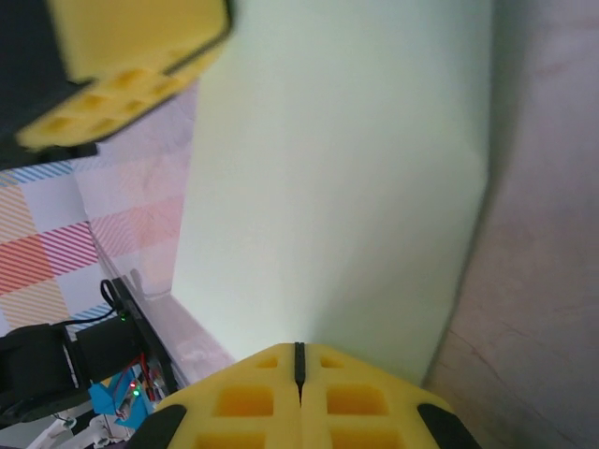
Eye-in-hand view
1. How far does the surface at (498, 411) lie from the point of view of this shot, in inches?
about 2.6 inches
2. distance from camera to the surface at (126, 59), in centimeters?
about 7.8 centimeters
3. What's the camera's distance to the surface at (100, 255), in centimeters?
about 61.8 centimeters
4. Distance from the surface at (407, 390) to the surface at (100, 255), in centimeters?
about 65.3 centimeters
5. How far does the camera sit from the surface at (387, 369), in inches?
about 3.4 inches
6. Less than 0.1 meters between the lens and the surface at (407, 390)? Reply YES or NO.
YES
